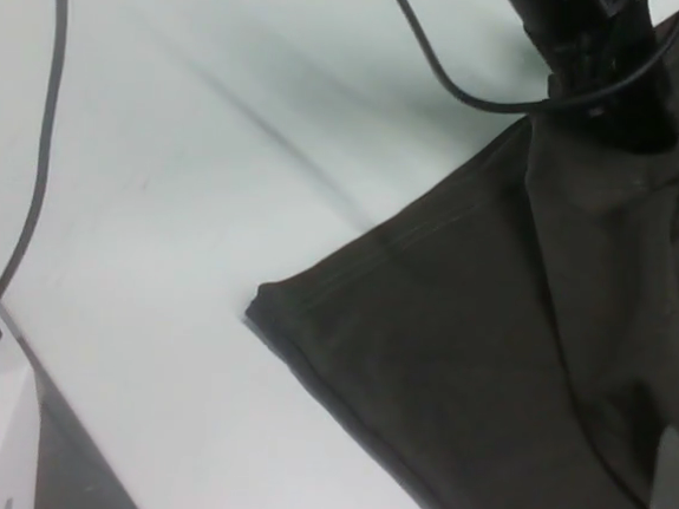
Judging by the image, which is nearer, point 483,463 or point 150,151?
point 483,463

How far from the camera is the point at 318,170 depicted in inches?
24.22

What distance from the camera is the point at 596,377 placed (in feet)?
1.613

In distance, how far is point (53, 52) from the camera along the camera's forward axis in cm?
73.3

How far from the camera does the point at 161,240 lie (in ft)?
1.973

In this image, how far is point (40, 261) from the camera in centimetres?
60.8

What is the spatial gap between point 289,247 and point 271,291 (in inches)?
1.32

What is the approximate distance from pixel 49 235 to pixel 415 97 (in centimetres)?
22.8

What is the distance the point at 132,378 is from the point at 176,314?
4.2 centimetres

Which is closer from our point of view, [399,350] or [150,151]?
[399,350]

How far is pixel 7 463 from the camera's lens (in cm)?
54.4

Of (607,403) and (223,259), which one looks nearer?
(607,403)

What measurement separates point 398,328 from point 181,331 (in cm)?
11.4

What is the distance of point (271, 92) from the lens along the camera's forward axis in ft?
2.194

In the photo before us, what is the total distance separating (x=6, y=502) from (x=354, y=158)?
0.850ft

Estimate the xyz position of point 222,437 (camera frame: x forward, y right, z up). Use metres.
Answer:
(0.511, -0.055, -0.086)

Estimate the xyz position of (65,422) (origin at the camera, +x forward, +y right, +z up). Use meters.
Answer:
(0.544, -0.136, -0.083)

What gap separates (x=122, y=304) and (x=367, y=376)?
146 millimetres

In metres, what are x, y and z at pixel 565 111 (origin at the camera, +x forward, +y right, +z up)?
(0.578, 0.123, 0.078)

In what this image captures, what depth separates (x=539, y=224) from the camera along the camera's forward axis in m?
0.554

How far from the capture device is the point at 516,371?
503 mm
